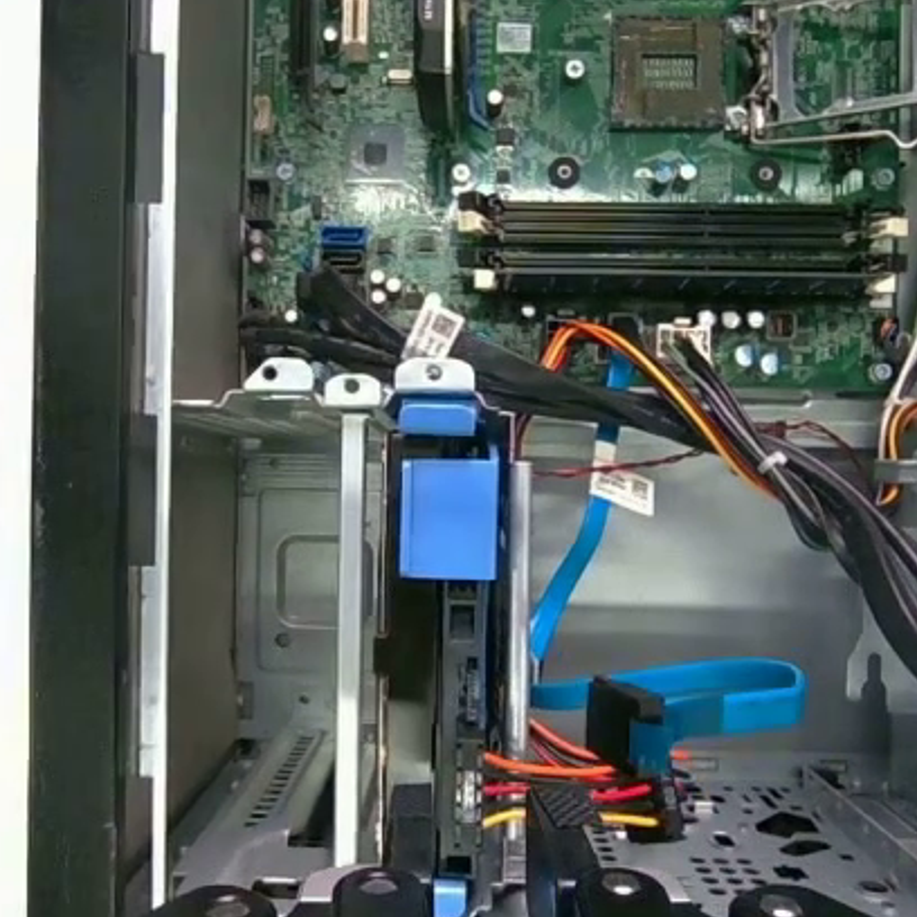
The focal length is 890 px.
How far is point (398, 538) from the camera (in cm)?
19.7
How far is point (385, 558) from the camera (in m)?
0.201
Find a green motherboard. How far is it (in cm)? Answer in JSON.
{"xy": [589, 106], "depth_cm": 33.6}
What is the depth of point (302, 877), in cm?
21.8
